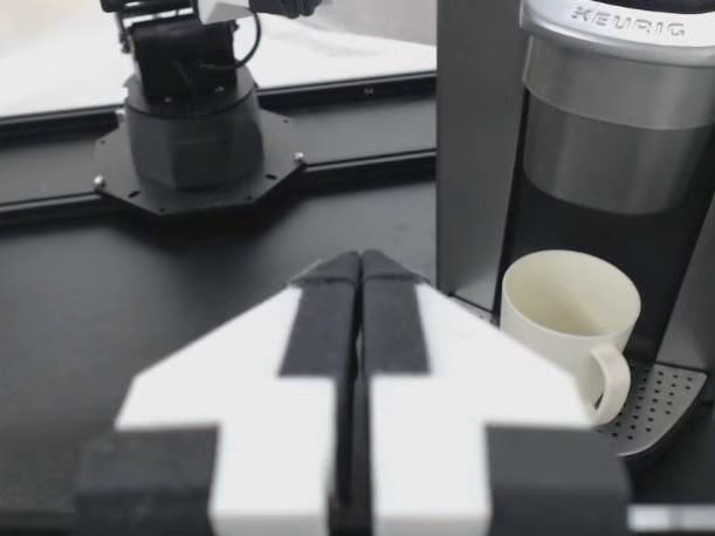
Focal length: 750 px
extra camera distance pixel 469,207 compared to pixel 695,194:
78 mm
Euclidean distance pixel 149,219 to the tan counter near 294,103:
can't see any tan counter
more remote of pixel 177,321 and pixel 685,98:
pixel 177,321
